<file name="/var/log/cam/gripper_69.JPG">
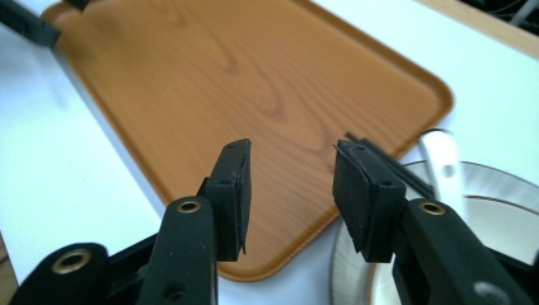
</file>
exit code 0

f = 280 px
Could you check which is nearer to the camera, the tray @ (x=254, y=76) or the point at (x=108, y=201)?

point at (x=108, y=201)

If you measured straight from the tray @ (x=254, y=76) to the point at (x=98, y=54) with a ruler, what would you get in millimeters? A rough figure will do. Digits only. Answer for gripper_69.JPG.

165

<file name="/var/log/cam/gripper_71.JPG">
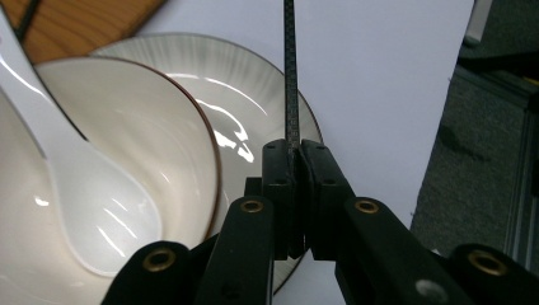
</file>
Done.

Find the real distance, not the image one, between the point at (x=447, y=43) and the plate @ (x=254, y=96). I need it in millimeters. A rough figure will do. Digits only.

181

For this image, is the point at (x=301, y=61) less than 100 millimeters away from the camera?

no

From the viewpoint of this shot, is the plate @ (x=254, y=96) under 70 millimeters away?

no

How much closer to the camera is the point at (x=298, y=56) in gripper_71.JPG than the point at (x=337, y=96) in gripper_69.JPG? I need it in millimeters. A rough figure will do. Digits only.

39

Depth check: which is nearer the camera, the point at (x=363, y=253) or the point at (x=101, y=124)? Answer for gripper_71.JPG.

point at (x=363, y=253)

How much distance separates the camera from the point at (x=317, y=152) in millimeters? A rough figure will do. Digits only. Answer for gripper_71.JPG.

97

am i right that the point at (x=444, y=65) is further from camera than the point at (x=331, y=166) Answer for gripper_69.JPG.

yes

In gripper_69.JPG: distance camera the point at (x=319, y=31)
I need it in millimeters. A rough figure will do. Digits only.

314

